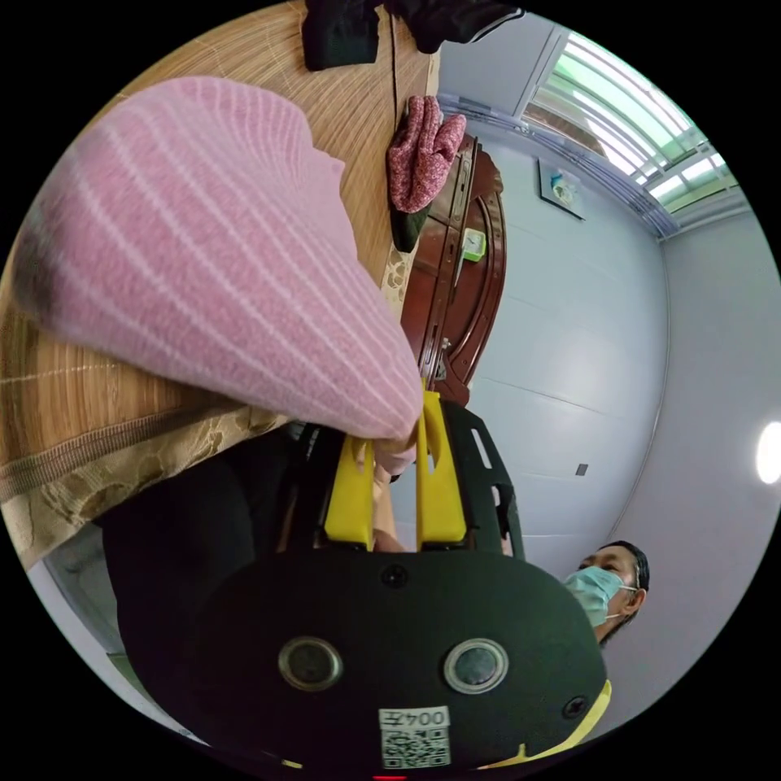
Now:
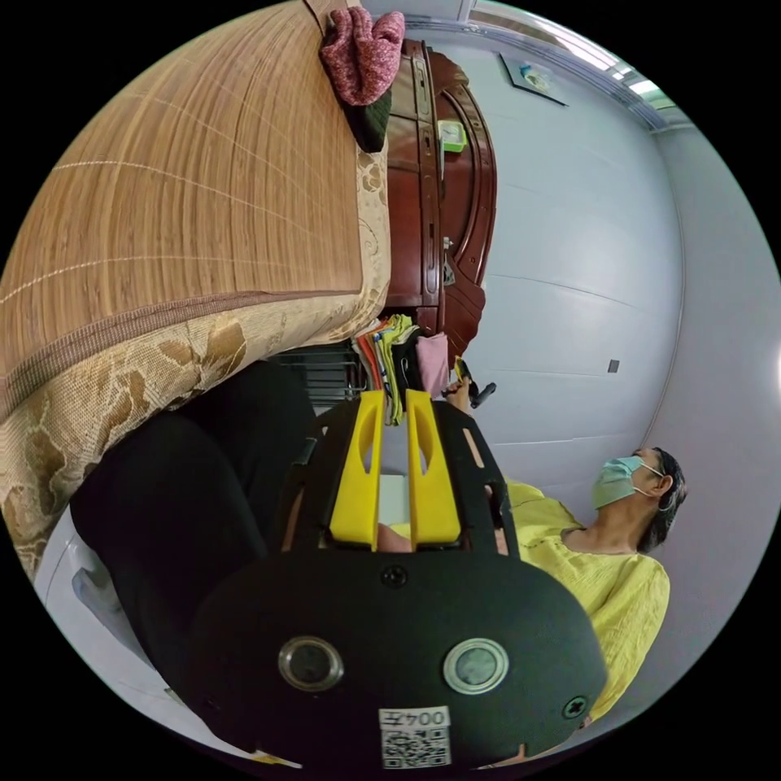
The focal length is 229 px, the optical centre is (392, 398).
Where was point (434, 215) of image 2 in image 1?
[440, 317]
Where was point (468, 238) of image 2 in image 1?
[465, 341]
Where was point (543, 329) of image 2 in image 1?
[517, 431]
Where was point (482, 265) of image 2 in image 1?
[473, 367]
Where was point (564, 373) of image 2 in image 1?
[532, 472]
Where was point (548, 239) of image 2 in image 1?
[537, 351]
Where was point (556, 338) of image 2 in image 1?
[529, 441]
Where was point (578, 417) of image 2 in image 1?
[541, 515]
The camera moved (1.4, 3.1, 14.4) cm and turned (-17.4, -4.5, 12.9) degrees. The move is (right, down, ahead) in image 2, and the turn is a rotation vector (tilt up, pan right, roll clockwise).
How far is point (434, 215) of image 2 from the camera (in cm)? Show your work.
In image 1: (440, 317)
Lens distortion: too large to triangulate
Depth ≈ 103.3 cm
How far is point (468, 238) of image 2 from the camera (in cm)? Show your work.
In image 1: (465, 341)
Lens distortion: too large to triangulate
Depth ≈ 122.2 cm
